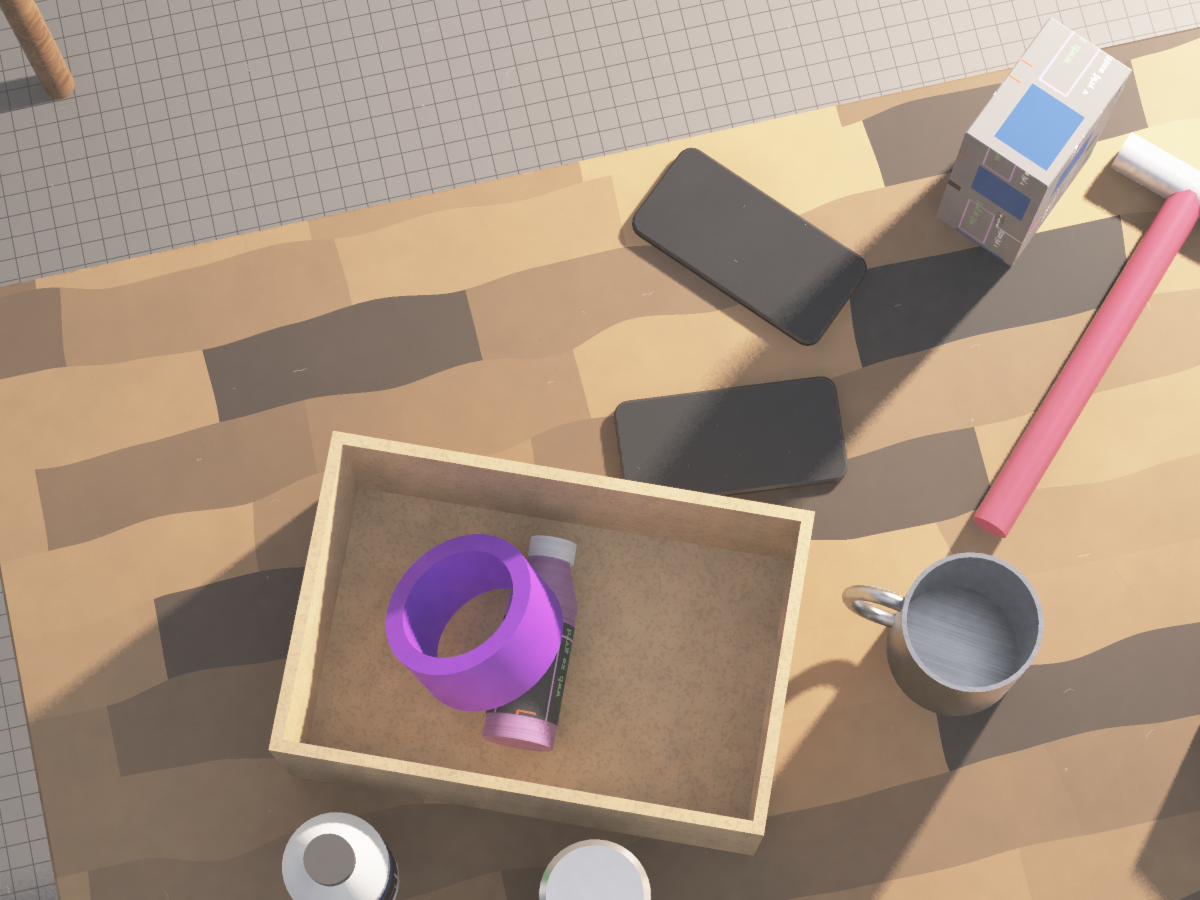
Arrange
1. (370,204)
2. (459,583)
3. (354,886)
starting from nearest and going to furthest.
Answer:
(354,886)
(459,583)
(370,204)

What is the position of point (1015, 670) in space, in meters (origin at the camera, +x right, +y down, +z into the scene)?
(0.265, 0.141, 1.795)

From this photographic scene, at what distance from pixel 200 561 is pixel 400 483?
14.4 centimetres

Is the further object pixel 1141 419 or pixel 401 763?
pixel 1141 419

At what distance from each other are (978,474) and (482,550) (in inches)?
13.33

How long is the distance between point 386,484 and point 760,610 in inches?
10.06

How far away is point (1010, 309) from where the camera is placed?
1.873 metres

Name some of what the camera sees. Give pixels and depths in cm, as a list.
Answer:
- mug (957, 631): 181.7 cm
- phone (735, 438): 184.4 cm

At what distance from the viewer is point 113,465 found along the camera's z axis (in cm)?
184.9

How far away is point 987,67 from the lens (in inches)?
100.64

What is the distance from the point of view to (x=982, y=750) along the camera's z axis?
1803 mm

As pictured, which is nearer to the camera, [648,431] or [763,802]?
[763,802]

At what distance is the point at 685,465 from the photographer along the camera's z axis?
6.036 ft

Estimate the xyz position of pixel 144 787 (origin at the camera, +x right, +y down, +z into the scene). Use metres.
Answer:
(-0.291, 0.216, 1.798)

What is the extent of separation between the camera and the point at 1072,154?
1736 millimetres

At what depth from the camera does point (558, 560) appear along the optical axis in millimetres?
1795

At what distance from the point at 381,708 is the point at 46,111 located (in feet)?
3.118

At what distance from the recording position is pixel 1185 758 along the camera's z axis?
1.801m
